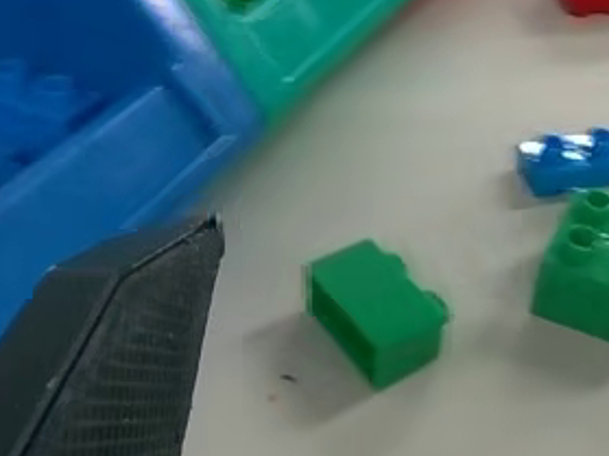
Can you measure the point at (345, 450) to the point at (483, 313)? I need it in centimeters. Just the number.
5.2
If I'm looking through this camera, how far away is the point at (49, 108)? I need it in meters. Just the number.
0.232
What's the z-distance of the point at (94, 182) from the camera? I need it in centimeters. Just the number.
19.2
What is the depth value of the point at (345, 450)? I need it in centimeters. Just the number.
19.0
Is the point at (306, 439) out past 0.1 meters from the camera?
yes
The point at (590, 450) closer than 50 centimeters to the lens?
yes
